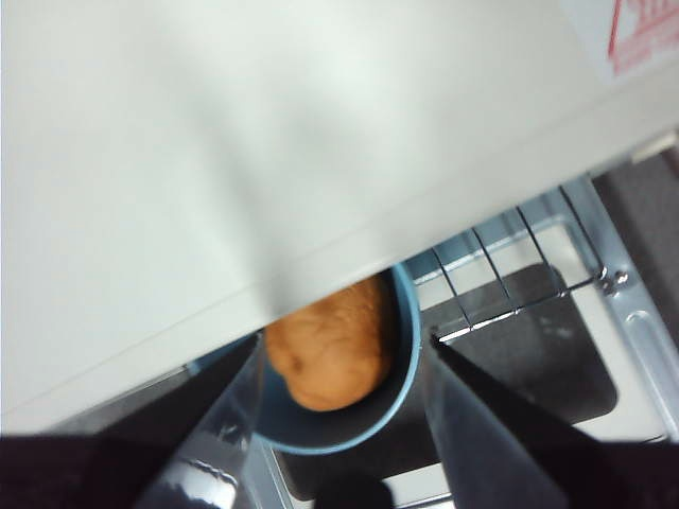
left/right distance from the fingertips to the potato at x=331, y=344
Left 0.3 inches
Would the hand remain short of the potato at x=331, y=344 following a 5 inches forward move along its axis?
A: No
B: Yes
A
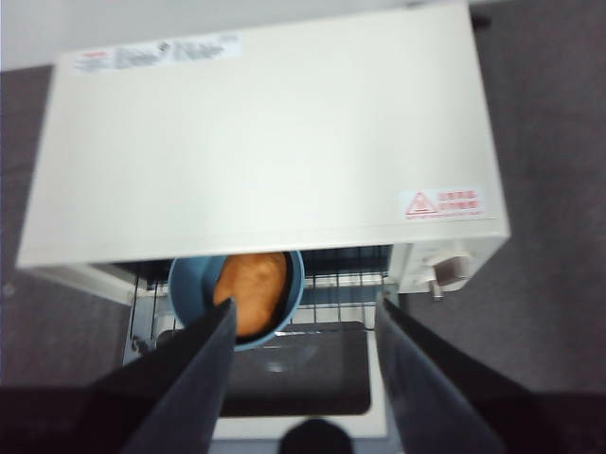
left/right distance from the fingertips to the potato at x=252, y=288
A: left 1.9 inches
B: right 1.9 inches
A
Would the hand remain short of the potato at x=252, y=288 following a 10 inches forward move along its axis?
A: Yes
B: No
B
